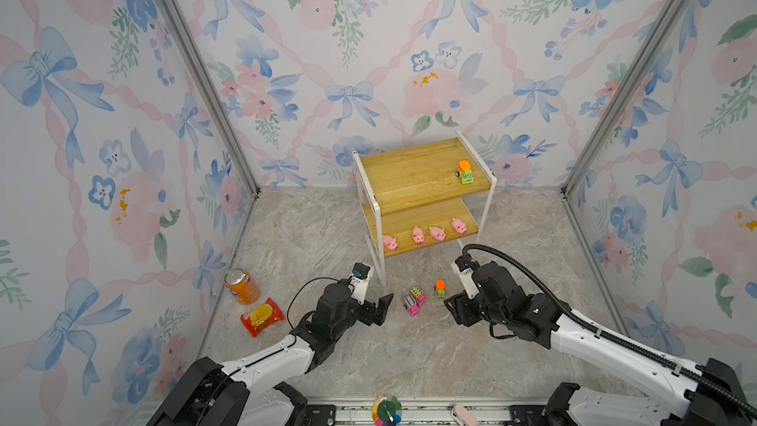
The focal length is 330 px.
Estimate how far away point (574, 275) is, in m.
1.00
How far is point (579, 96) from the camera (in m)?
0.98
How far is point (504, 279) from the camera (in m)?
0.60
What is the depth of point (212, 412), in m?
0.42
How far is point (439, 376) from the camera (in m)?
0.82
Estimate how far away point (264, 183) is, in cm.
124.4
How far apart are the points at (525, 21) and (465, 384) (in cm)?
91.8
